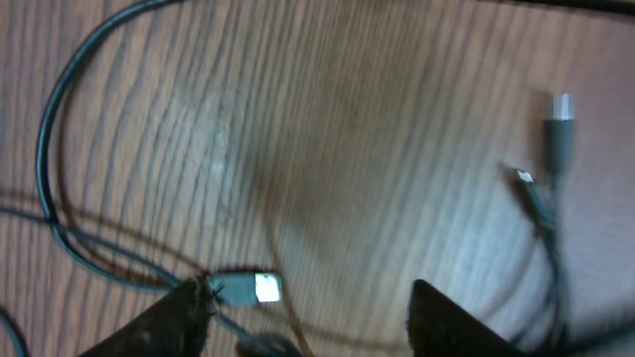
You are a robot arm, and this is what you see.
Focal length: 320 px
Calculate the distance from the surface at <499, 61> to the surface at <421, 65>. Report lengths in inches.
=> 1.6
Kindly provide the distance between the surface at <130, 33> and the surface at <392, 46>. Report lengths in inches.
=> 5.0
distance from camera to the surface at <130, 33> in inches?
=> 6.0
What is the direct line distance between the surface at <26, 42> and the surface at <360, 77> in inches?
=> 6.3
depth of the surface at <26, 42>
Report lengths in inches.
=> 5.9
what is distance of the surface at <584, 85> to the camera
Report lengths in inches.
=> 6.6
